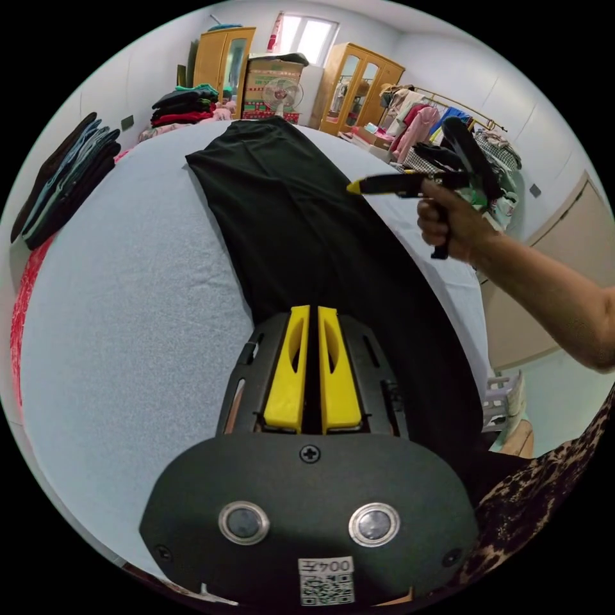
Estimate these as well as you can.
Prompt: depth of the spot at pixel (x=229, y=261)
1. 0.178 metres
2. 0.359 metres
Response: 1

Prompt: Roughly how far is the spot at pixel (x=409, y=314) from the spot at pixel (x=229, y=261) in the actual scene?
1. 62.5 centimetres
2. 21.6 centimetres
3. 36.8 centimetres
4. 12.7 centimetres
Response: 2

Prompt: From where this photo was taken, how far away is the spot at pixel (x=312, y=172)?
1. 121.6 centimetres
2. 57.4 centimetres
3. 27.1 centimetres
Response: 3

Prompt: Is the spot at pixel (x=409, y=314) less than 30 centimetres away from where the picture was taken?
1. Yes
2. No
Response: 1

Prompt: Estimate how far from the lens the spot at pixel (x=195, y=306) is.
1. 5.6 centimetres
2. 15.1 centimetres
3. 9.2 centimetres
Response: 2

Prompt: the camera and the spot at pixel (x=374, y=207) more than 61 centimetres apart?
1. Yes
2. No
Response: 2

